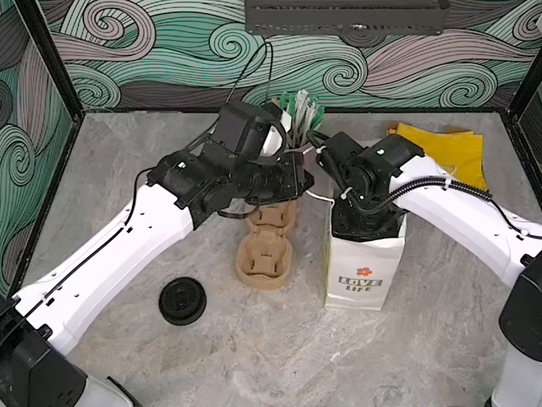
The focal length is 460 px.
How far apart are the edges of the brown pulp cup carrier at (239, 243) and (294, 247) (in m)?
0.110
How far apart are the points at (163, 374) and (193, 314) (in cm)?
11.0
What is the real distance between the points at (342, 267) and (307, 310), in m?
0.164
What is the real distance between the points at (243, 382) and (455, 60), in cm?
88.3
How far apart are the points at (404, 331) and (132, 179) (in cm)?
67.8
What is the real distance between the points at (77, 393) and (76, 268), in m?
0.135
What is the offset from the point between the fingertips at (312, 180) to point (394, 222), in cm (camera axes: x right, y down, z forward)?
12.0, 6.0, -4.6
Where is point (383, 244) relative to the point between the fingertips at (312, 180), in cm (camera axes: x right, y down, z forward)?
10.4, 9.3, -4.8
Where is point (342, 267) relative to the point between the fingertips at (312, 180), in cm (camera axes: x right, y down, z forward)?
5.4, 15.0, 3.7
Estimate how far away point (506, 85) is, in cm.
121.2
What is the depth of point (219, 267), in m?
0.949
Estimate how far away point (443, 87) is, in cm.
122.7
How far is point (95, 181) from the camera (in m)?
1.088
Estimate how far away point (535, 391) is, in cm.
56.7
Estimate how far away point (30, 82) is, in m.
1.059
